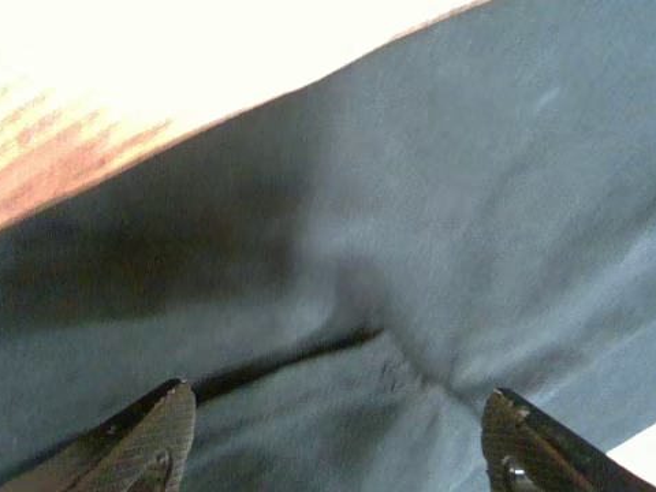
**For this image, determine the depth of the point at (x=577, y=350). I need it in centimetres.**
about 19.3cm

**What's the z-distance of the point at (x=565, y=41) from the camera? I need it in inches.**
about 6.1in

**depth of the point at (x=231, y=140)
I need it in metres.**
about 0.143m

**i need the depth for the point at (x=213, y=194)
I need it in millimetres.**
about 147mm

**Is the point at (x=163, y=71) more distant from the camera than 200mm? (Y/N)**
N

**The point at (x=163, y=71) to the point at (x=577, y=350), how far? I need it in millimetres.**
about 197mm

